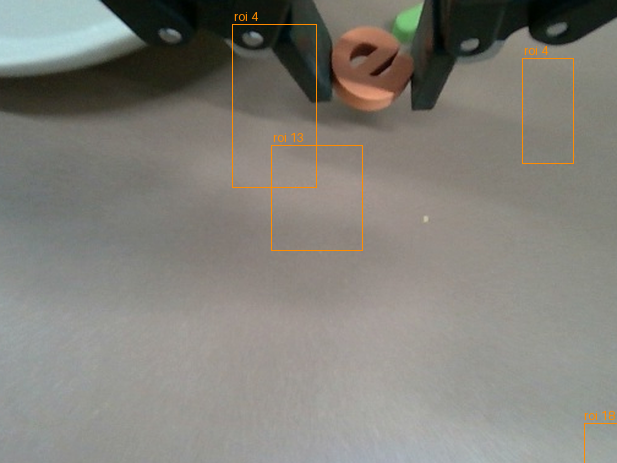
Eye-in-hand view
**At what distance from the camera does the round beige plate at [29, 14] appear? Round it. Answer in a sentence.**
Along the camera's viewing axis, the round beige plate at [29, 14] is 18 centimeters out.

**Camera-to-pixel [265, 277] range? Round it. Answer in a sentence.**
The camera is separated from pixel [265, 277] by 16 centimeters.

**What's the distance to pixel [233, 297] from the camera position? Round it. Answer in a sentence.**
Pixel [233, 297] appears at a camera distance of 16 centimeters.

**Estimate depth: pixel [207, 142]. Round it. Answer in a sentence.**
Pixel [207, 142] lies at roughly 18 centimeters from the camera.

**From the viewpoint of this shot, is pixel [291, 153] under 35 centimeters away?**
yes

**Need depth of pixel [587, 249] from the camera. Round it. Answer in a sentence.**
Measured from the camera, pixel [587, 249] is 17 centimeters away.

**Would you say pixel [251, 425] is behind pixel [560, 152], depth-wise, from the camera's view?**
no

